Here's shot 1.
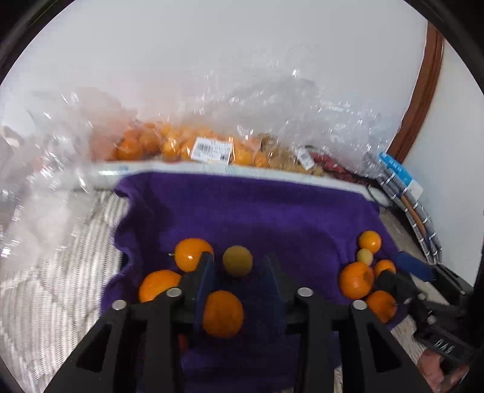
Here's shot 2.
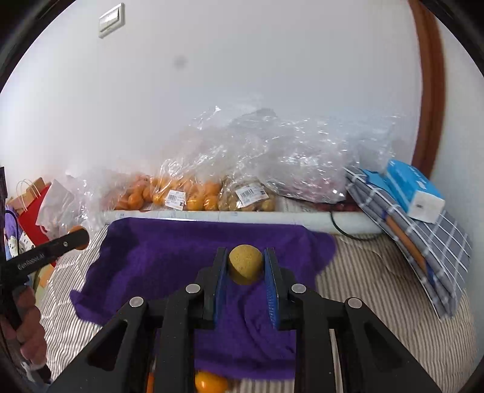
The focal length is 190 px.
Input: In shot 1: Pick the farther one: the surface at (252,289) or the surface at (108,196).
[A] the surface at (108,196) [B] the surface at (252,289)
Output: A
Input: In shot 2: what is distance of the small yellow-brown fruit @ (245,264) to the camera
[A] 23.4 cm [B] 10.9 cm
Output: B
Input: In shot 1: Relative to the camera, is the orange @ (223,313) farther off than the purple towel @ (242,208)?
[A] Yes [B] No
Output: B
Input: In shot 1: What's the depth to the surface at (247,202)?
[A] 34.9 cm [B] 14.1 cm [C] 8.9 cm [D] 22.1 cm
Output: D
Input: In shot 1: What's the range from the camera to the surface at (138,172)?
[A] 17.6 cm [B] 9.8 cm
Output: A
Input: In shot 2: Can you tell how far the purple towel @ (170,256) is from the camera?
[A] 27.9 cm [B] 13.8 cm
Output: A
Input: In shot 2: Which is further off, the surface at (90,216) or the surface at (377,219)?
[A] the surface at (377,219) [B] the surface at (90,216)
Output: B
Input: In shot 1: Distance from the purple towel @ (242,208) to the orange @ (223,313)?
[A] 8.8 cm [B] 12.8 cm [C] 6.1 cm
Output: B
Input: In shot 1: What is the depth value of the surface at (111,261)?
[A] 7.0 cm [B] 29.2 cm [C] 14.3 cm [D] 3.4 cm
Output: C
